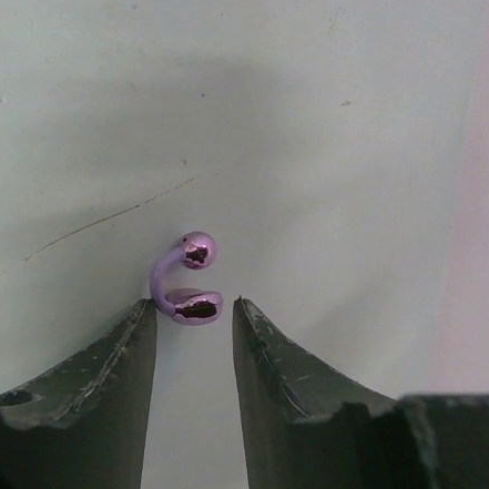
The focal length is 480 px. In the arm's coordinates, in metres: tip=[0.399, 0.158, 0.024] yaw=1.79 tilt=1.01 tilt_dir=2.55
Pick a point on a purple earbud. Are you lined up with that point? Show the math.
Purple earbud: at (190, 305)
Where the gripper would land if it went straight down: (183, 304)
Gap right in the image ≈ 0.003 m
Gap up in the image ≈ -0.001 m
Image right, in the arm's axes = (cos(yaw), sin(yaw)) = (cos(1.79), sin(1.79)) = (-0.217, 0.976)
Image up, in the arm's axes = (-sin(yaw), cos(yaw)) = (-0.976, -0.217)
Move = gap right × image right + gap up × image up = 0.003 × (-0.217, 0.976) + (-0.001) × (-0.976, -0.217) = (0.000, 0.003) m
New position = tip + move = (0.399, 0.158) + (0.000, 0.003) = (0.399, 0.161) m
Length of the move = √(0.000² + 0.003²) = 0.003 m
Lined up (within 0.02 m)? 0.003 < 0.02, so yes
